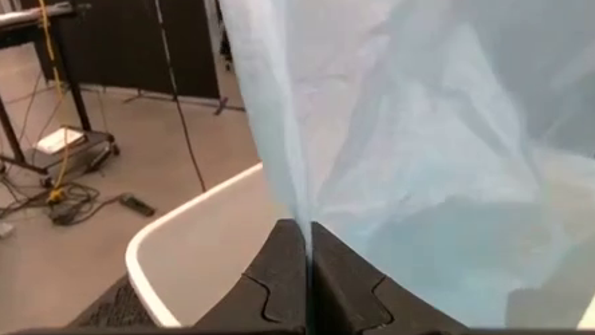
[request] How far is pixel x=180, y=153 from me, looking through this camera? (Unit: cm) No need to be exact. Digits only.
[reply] 292
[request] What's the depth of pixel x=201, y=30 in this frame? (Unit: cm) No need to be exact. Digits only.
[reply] 334
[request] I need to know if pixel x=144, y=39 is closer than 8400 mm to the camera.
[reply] Yes.
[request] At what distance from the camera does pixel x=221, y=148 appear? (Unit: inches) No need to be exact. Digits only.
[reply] 115
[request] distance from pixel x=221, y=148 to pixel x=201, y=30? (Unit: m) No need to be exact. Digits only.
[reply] 1.05
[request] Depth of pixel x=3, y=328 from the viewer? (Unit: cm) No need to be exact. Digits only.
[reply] 158
